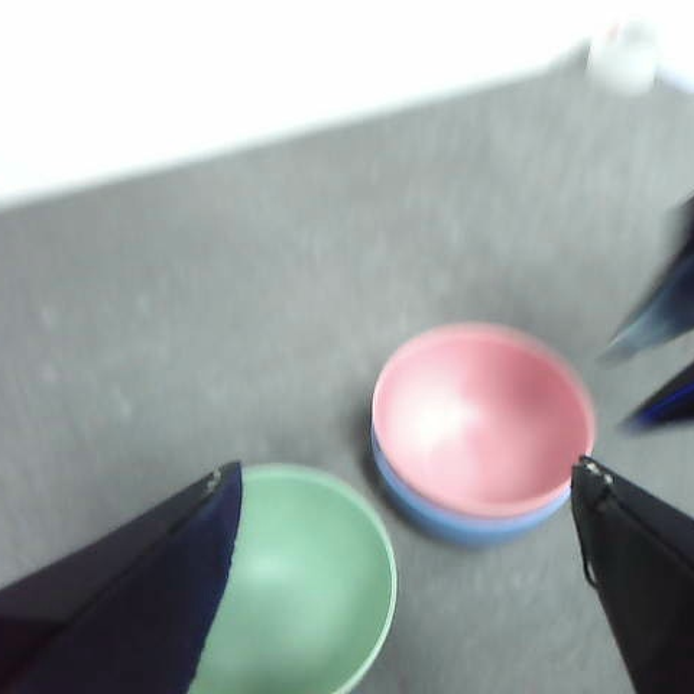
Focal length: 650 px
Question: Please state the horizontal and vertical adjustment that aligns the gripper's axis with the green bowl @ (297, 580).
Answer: left 74 mm, down 224 mm

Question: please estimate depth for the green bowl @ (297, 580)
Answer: 435 mm

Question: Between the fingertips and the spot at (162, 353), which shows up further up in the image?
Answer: the spot at (162, 353)

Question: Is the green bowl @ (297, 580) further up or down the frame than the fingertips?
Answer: down

